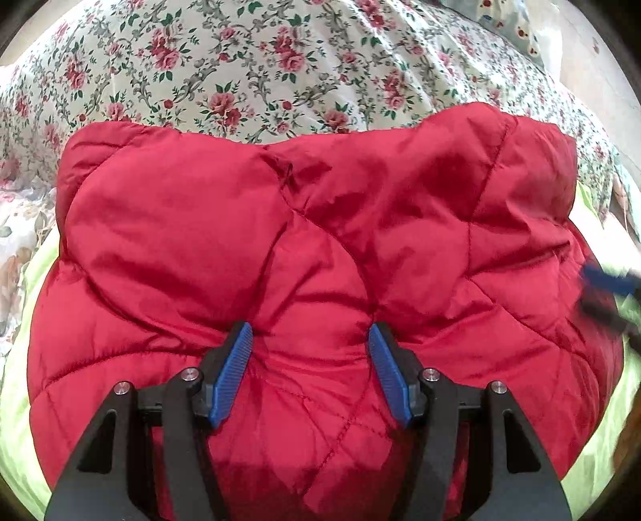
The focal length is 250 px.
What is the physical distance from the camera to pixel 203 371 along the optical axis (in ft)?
0.246

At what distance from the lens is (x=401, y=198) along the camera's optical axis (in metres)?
0.110

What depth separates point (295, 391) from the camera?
9.6 centimetres

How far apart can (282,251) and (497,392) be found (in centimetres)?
11.1

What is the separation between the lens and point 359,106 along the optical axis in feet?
0.883

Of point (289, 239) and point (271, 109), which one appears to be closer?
point (289, 239)

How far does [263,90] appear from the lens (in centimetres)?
23.6

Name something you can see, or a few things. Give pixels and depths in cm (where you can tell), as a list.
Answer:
- lime-green sheet [24, 421]
- puffy jacket [321, 249]: 12.2 cm

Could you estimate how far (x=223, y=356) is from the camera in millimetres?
84

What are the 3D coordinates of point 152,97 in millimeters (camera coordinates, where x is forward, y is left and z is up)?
(201, 189, 199)

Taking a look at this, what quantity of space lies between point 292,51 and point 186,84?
0.420 ft

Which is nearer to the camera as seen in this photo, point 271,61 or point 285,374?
point 285,374

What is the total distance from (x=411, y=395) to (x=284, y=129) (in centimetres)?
30.6

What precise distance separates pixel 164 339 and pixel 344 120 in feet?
1.017

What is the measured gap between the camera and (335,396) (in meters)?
0.092

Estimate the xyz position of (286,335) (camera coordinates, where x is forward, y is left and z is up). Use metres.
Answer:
(0.109, 0.011, -0.033)

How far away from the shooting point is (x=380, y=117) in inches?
11.16

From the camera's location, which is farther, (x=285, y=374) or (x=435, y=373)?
(x=285, y=374)
